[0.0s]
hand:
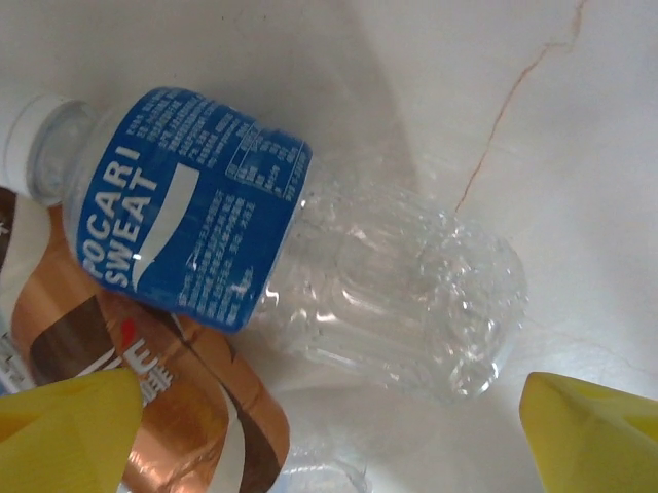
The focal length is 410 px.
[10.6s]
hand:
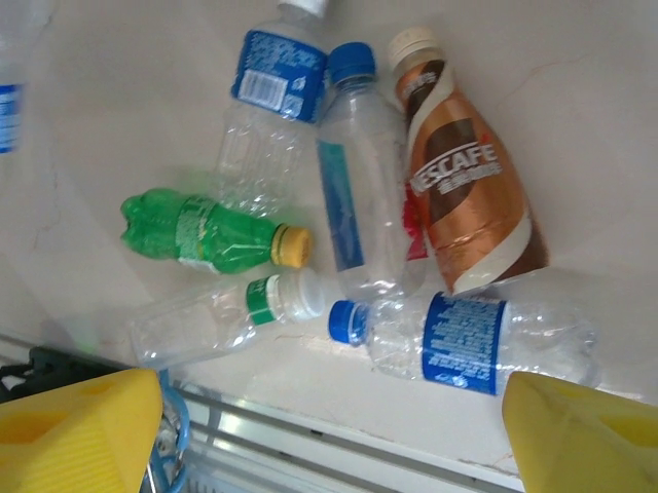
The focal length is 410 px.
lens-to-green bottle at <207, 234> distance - 29.5 centimeters
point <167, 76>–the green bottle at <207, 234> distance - 18.2 centimeters
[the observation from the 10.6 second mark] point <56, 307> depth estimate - 48.8 centimeters
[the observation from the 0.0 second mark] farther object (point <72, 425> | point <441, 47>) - point <441, 47>
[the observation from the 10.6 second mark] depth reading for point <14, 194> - 50.7 centimeters
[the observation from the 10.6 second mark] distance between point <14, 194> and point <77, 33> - 22.2 centimeters
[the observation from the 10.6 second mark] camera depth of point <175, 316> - 32.2 centimeters
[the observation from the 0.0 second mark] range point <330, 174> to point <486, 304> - 9.0 centimeters
